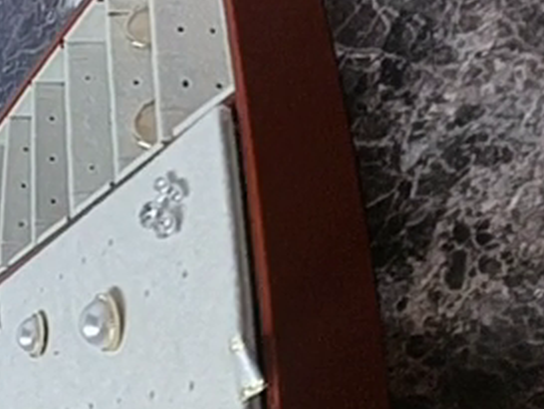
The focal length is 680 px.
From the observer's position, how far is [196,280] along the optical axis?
4.28 inches

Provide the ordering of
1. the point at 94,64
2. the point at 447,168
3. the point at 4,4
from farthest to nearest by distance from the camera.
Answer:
the point at 4,4
the point at 94,64
the point at 447,168

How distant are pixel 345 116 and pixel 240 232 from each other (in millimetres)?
33

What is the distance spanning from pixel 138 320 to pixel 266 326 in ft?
0.117

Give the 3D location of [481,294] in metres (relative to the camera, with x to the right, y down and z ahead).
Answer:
(0.031, 0.013, 0.098)

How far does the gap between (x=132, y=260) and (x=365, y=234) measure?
0.148 feet

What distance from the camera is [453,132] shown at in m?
0.106

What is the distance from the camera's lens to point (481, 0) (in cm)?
10.3

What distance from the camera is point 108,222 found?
0.460ft

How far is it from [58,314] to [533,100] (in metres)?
0.115

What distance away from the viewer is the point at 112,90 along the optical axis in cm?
15.0

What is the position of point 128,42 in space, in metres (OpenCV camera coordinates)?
(-0.032, -0.037, 0.151)

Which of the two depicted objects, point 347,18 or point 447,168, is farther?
point 347,18

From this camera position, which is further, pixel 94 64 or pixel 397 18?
pixel 94 64

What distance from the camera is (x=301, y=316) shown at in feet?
0.327

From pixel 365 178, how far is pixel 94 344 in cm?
6.4

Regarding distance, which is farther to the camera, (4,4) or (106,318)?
(4,4)

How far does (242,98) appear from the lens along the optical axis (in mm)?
108

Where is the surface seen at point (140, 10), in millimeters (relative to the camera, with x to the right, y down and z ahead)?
(-29, -44, 149)

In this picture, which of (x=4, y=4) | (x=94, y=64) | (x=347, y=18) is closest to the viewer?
(x=347, y=18)

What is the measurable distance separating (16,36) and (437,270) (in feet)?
0.854

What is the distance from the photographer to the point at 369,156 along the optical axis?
0.392 feet

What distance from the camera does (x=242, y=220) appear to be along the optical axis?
10.4 cm
